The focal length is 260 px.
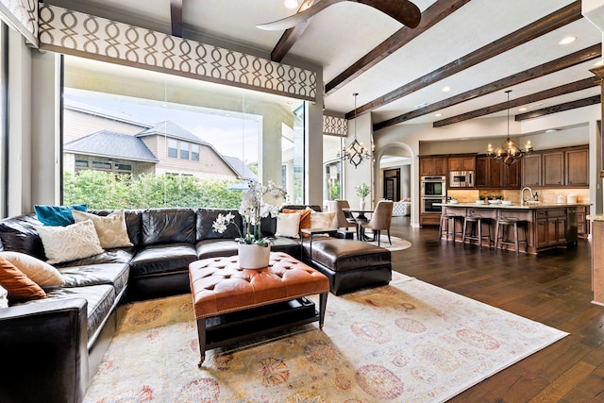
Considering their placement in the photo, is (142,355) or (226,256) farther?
(226,256)

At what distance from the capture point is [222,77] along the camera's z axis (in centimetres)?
399

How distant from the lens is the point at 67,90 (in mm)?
3504

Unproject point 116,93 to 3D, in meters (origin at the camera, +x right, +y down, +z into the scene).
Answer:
(-2.84, -1.65, 3.95)

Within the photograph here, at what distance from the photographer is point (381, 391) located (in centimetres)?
142

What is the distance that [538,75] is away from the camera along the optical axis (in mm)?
4660

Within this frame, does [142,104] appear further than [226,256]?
Yes

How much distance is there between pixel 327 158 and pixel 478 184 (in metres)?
5.14

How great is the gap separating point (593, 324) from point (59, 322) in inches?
145

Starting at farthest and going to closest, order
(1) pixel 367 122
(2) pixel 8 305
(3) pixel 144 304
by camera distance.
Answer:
(1) pixel 367 122 > (3) pixel 144 304 > (2) pixel 8 305

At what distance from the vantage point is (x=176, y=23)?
3.40 m

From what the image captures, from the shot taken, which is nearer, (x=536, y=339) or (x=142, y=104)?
(x=536, y=339)

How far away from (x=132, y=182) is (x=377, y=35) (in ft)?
14.2

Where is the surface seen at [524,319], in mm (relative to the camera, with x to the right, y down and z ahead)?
(1905, 1011, 2211)

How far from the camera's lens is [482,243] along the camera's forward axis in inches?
215

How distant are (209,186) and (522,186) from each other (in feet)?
29.8

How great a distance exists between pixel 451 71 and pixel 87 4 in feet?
18.4

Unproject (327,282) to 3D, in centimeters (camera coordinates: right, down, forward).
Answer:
(19, 63, 200)

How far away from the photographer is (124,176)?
3879 millimetres

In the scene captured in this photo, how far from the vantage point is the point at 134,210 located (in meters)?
3.30

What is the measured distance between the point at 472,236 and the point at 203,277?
5923mm

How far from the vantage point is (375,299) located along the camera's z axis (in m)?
2.63

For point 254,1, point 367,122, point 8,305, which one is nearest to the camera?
point 8,305
